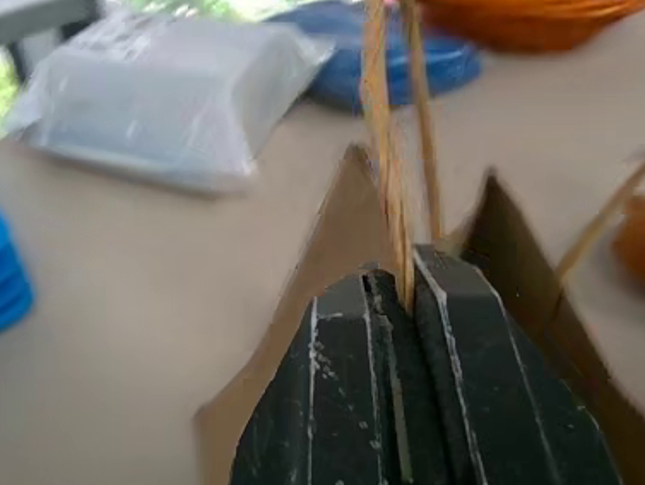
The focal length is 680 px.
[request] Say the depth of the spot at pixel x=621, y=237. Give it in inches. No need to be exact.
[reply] Its depth is about 15 in.
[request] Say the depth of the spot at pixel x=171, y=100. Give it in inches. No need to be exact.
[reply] Its depth is about 18 in.
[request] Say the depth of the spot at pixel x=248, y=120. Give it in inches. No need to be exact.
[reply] Its depth is about 19 in.
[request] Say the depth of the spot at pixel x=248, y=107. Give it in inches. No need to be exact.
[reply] Its depth is about 19 in.
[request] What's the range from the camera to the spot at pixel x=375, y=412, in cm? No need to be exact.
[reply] The camera is 6 cm from the spot at pixel x=375, y=412.
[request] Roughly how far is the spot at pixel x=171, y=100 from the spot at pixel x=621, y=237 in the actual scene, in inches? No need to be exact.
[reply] It comes to 12 in.
